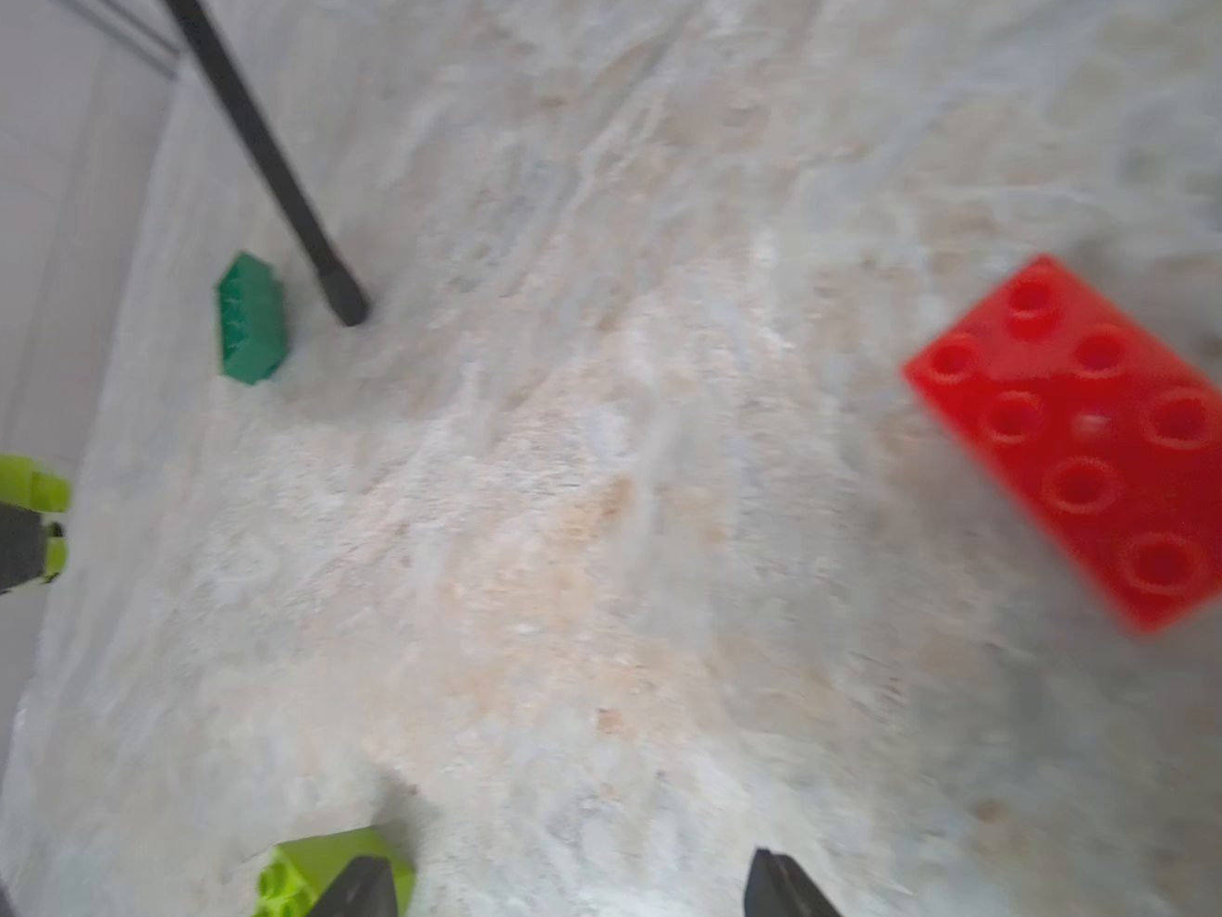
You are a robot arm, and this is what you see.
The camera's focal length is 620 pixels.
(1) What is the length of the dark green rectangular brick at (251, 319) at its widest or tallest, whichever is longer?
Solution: 2.8 in
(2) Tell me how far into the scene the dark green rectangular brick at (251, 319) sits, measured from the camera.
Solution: 13.1 in
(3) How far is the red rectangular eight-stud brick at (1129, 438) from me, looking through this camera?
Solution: 4.3 in
